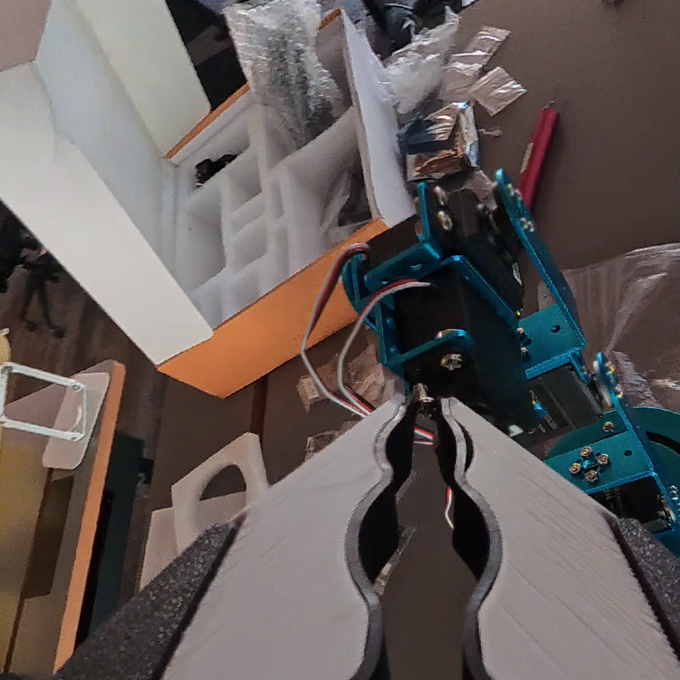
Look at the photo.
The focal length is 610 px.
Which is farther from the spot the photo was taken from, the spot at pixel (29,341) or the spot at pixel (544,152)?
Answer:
The spot at pixel (29,341)
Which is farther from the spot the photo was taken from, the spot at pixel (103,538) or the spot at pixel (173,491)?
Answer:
The spot at pixel (103,538)
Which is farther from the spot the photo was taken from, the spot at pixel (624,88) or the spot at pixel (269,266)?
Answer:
The spot at pixel (269,266)
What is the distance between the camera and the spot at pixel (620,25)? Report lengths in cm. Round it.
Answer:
59 centimetres
